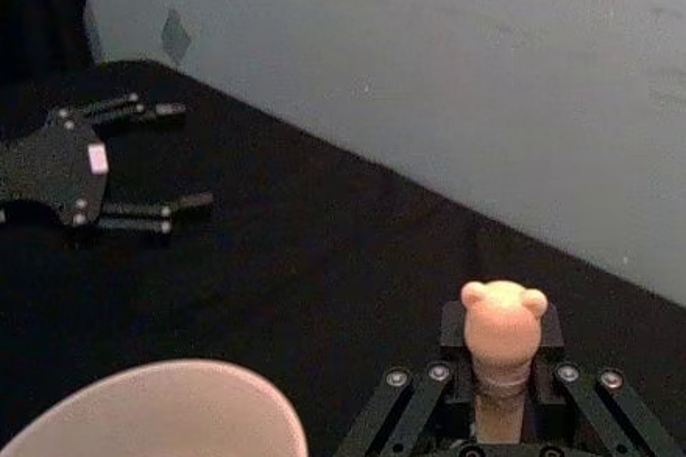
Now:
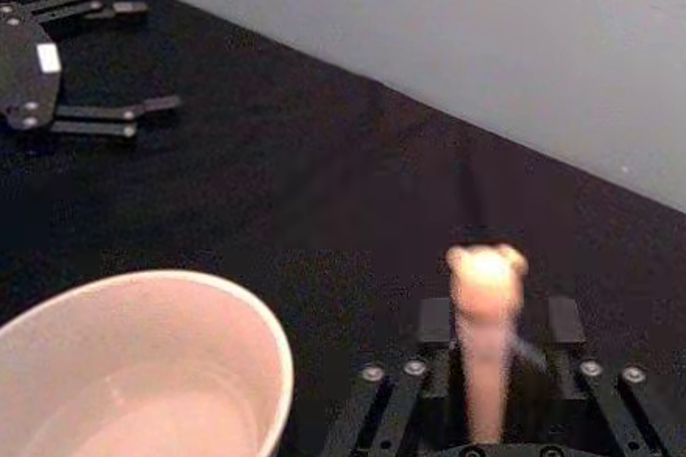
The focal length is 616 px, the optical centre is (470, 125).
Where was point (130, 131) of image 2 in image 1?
[166, 227]
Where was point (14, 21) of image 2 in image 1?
[70, 124]
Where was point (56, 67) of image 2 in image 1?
[104, 167]
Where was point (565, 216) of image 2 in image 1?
[566, 306]
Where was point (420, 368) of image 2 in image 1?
on the gripper
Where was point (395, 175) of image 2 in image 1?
[405, 263]
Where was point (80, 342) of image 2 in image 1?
[111, 428]
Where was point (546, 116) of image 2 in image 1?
[549, 207]
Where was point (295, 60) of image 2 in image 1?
[313, 145]
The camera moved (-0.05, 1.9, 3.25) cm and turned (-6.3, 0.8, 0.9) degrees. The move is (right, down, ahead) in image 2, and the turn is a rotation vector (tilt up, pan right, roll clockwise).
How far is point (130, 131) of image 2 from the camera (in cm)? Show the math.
In image 1: (166, 227)
Lens distortion: small
Corrected for the turn = (166, 227) rotated by (6.3, -0.8, -0.9) degrees = (160, 164)
Parallax in y = 164 - 131 = 33 px
Pixels from centre = 164 - 125 = 39 px
Depth = (focal length * move down - pixels from centre * move ahead) / parallax = (616 * 1.9 - 39 * 3.25) / 33 = (1170.4 - 126.75) / 33 = 1043.65 / 33 = 31.6 cm
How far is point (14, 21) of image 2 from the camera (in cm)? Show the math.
In image 1: (70, 124)
Lens distortion: small
Corrected for the turn = (70, 124) rotated by (6.3, -0.8, -0.9) degrees = (55, 62)
Parallax in x = 55 - 14 = 41 px
Pixels from centre = 55 - 470 = -415 px
Depth = (focal length * move right - pixels from centre * move ahead) / parallax = (616 * (-0.05) - (-415) * 3.25) / 41 = (-30.8 - (-1348.75)) / 41 = 1317.95 / 41 = 32.1 cm
